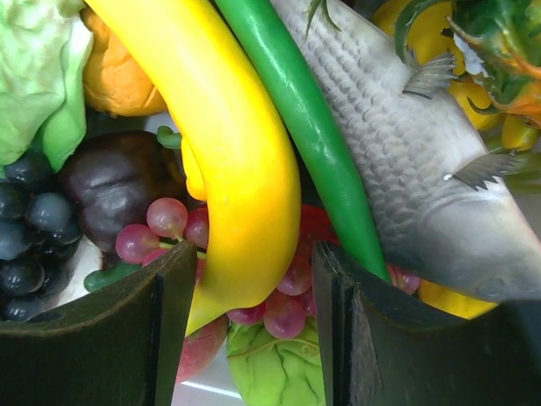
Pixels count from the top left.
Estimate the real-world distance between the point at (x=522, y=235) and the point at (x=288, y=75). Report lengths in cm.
Roughly 9.4 cm

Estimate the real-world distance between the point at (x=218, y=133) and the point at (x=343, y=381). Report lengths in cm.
Roughly 7.9 cm

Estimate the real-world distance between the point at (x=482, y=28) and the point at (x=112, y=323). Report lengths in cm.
Roughly 10.8 cm

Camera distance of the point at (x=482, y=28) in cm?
Roughly 9.4 cm

